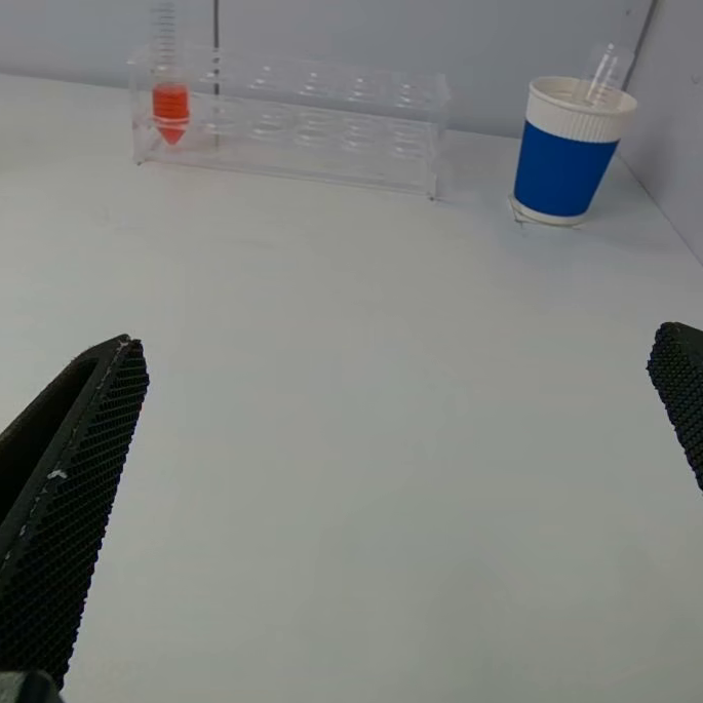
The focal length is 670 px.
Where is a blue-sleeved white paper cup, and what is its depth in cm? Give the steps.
Location: (572, 131)
Opposite edges: (547, 222), (580, 105)
Size in the image = √((580 - 547)² + (222 - 105)²) = 122 px
Physical size ≈ 8.6 cm
Distance = focal length × physical size / size in the image = 670 × 8.6 / 122 = 47.2 cm
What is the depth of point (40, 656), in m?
0.082
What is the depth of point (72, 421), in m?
0.100
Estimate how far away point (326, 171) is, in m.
0.519
